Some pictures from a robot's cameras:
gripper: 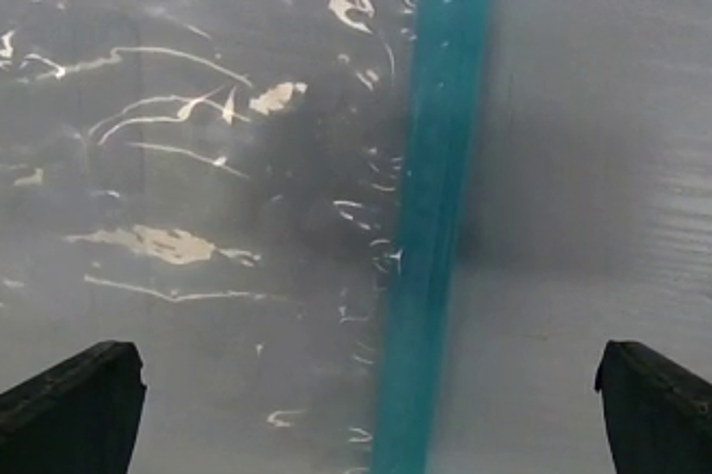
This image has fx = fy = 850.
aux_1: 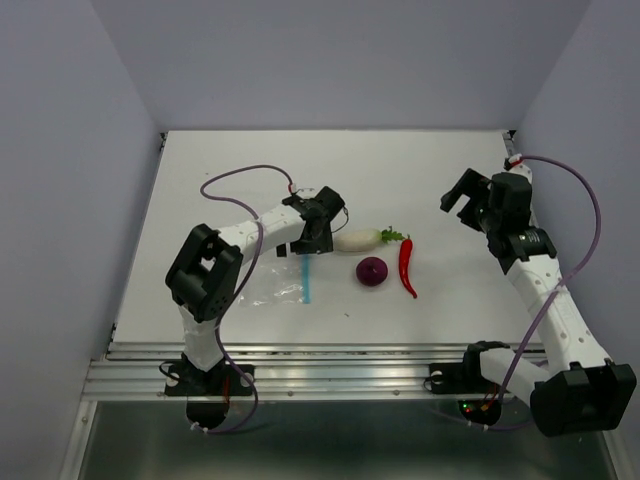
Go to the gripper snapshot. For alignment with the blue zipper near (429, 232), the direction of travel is right.
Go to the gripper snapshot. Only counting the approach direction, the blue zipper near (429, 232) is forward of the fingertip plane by 35 millimetres.
